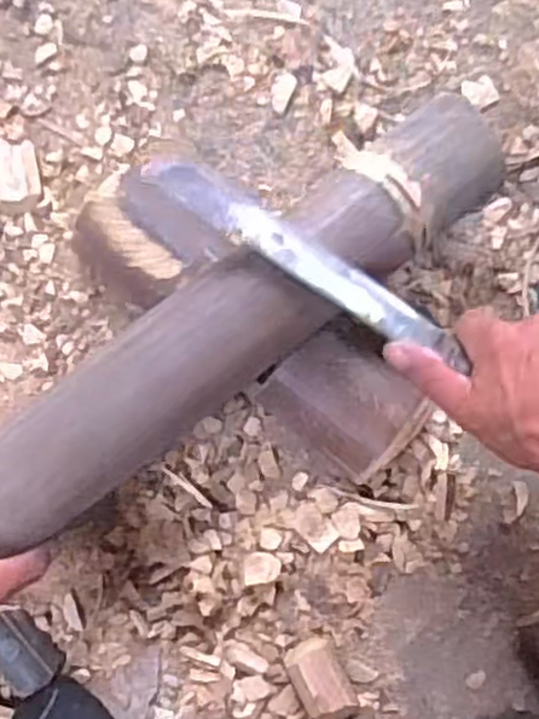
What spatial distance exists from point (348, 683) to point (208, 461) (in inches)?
7.71

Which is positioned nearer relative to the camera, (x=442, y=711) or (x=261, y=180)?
(x=442, y=711)

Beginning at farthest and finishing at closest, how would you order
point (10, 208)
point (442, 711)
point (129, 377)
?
point (10, 208)
point (442, 711)
point (129, 377)

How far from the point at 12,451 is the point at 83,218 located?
0.190m

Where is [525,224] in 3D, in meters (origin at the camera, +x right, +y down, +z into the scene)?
(0.195, -0.101, 0.648)

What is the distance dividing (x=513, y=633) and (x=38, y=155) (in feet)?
1.690

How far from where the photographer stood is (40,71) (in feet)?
2.167

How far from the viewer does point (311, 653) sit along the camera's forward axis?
580 millimetres

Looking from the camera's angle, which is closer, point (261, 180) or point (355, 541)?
point (355, 541)

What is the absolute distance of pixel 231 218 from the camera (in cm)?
51.4

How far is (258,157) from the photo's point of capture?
65.7 cm

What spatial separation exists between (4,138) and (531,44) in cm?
41.6

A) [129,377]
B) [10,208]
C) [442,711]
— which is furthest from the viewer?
[10,208]

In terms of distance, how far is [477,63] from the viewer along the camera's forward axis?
0.671 meters

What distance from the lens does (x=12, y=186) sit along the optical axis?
2.093 feet

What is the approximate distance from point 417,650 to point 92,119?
480mm

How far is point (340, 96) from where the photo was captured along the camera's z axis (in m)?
0.659

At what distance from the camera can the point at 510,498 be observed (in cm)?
61.3

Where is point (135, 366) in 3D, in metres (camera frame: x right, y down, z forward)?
(-0.084, 0.005, 0.507)

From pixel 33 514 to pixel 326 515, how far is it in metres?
0.219

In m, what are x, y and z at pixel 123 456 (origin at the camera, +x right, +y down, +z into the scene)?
(-0.095, 0.064, 0.521)

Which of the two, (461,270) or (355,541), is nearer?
(355,541)

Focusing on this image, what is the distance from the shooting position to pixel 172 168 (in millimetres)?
524
